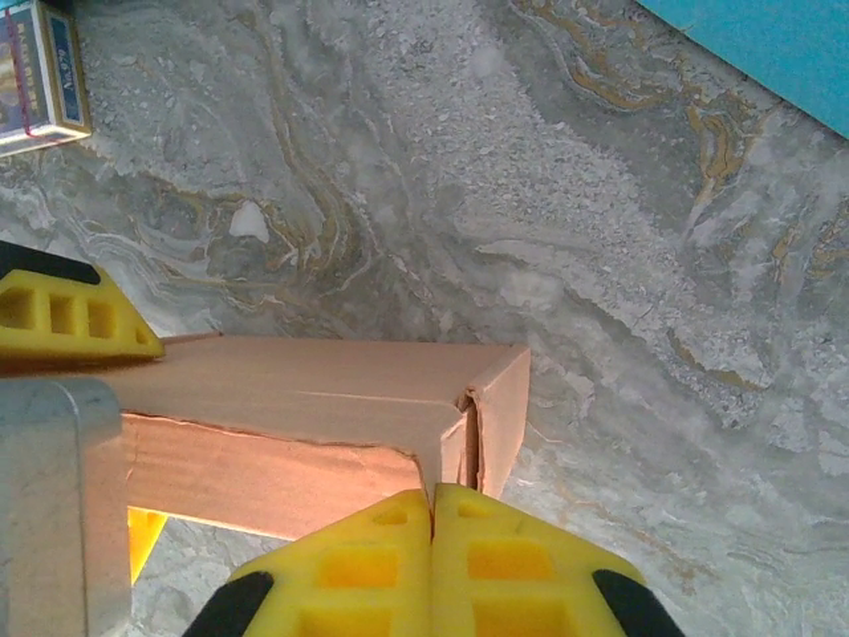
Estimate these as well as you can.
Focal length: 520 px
Input: Along the gripper's pointing direction, how far is the fingertip plane from the small box at (43, 89)?
Output: 20.0 centimetres.
Input: Left/right offset of the small box at (43, 89) with respect to the end effector?
Output: Left 18.4 centimetres.
Input: Find how much the small box at (43, 89) is above or below the end effector axis, per the wrist camera.
Output: Up 6.7 centimetres.
